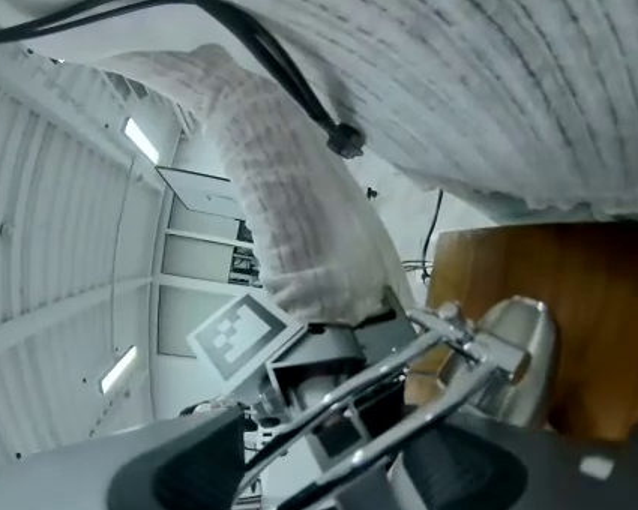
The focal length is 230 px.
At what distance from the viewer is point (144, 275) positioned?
359.3 centimetres

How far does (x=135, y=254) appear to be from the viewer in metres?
3.224

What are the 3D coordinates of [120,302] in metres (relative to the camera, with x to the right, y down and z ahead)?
(-3.109, 0.612, 2.834)

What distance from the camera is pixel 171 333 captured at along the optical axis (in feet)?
12.417

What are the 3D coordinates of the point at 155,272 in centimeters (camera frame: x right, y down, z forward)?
(-310.9, 22.6, 378.0)

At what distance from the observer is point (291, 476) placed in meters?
1.467

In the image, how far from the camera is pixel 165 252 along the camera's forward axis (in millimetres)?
3872

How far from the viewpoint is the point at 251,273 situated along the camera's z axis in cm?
434.6

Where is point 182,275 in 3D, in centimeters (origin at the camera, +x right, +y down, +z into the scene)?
(-261.0, 31.5, 395.2)

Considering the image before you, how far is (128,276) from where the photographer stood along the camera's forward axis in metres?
3.030

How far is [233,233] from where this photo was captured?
4.226m

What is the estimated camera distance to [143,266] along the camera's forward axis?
351.3 cm
